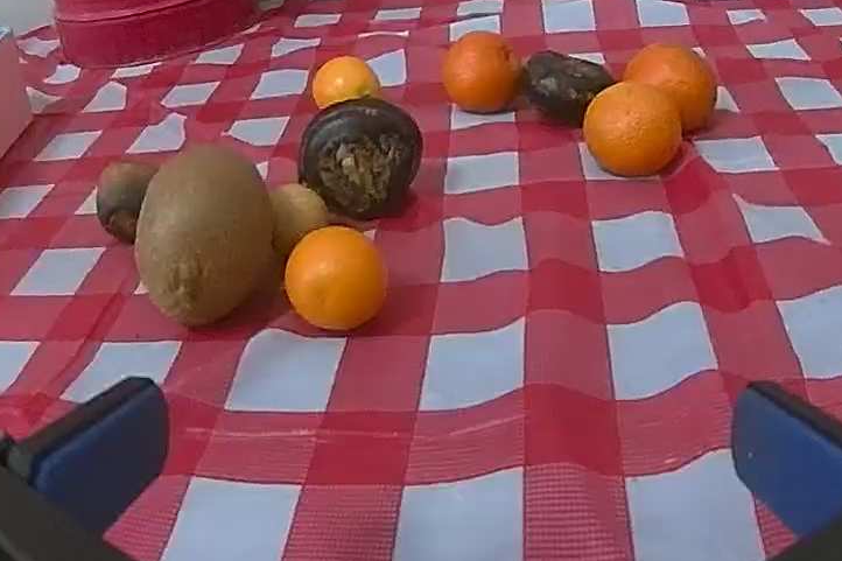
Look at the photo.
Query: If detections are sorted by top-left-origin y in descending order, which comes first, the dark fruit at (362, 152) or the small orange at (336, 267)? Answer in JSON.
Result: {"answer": "the small orange"}
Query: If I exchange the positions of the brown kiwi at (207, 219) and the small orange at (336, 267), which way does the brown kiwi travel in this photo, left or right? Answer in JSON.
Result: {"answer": "right"}
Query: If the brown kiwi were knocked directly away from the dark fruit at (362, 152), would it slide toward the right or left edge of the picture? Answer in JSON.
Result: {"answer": "left"}
